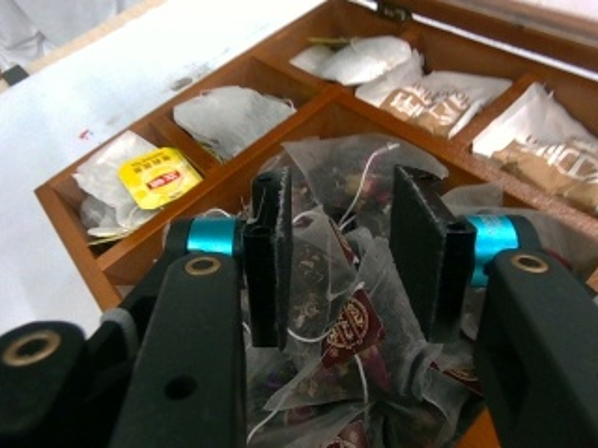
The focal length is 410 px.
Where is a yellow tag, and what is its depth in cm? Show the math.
Location: (159, 174)
Endpoints: (129, 192), (188, 160)
Apparent size = √((188 − 129)² + (192 − 160)²) = 67 px
True size ≈ 2.8 cm
Depth = focal length × true size / apparent size = 410 × 2.8 / 67 = 17.1 cm
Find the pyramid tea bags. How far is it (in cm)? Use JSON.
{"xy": [339, 308], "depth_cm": 12.2}
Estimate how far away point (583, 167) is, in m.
0.139
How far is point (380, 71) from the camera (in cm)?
18.1
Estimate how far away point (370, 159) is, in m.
0.158
